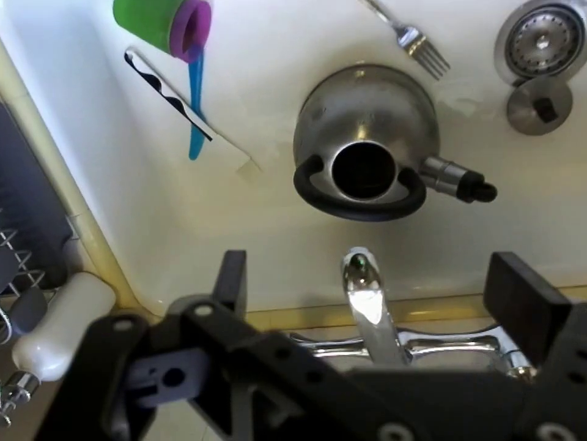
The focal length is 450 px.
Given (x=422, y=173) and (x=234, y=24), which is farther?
(x=234, y=24)

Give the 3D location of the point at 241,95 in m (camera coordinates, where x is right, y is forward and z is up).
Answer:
(-0.073, 0.627, 0.174)

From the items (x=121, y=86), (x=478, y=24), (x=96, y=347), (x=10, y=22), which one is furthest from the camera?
(x=121, y=86)

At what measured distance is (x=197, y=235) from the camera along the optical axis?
73.2 cm

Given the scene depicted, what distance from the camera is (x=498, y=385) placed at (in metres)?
0.093

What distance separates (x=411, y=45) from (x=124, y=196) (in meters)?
0.426

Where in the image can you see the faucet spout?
(372, 312)

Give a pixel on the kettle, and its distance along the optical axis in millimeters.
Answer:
[369, 110], 514 millimeters

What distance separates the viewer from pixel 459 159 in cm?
63.0

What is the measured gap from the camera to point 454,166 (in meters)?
0.509

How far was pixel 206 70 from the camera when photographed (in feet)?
2.020

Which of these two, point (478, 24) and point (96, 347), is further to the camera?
point (478, 24)

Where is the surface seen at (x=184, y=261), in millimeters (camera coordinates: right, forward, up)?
(-170, 692, -63)

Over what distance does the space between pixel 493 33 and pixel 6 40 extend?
55.2cm

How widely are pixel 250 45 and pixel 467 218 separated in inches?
15.01

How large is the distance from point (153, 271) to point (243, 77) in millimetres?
304

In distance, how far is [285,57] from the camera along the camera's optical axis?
0.594 meters

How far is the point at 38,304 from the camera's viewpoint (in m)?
0.509

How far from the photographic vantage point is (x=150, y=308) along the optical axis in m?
0.642
